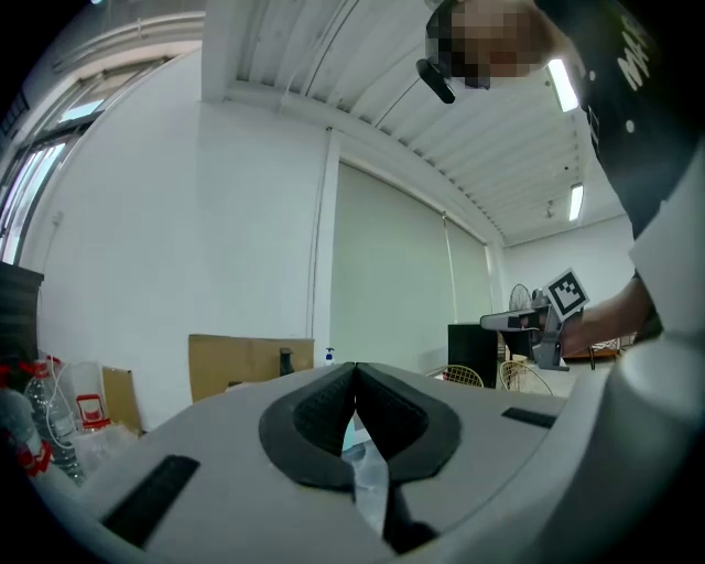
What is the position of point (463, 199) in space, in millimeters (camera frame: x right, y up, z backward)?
(1708, 1281, -2211)

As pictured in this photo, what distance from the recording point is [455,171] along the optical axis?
5.870 ft

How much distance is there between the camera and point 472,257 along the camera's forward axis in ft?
8.607

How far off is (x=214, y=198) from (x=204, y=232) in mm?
213

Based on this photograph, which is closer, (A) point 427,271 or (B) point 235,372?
(B) point 235,372

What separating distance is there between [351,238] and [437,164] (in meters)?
1.618

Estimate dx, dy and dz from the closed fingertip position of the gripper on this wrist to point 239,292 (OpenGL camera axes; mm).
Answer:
(-587, -6, -626)

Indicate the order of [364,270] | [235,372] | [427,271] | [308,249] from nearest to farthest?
[235,372] → [308,249] → [364,270] → [427,271]

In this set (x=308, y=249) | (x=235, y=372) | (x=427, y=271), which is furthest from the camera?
(x=427, y=271)

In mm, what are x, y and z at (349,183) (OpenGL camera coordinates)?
(-51, 915, -1430)

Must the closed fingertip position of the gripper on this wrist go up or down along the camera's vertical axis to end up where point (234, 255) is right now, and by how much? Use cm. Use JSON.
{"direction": "up", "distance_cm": 18.7}

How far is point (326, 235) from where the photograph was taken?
1.003 m

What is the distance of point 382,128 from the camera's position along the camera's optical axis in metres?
1.353

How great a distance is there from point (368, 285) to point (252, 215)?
960mm

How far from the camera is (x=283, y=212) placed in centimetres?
91.1

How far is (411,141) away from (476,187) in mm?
1343

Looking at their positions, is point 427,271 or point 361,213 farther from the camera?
point 427,271

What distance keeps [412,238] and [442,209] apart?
96.9 cm

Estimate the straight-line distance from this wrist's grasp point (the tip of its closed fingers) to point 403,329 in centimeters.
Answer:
150.3

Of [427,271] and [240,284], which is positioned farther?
[427,271]

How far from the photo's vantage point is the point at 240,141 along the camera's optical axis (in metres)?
0.805

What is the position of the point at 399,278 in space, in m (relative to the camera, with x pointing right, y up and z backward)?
(0.419, 0.025, -1.547)

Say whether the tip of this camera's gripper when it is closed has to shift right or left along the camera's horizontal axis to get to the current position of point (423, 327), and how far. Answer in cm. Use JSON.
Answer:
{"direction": "right", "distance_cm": 70.9}

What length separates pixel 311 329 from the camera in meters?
0.875

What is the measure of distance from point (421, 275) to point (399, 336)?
706 mm

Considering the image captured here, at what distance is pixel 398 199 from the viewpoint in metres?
1.745

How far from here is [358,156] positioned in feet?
4.733
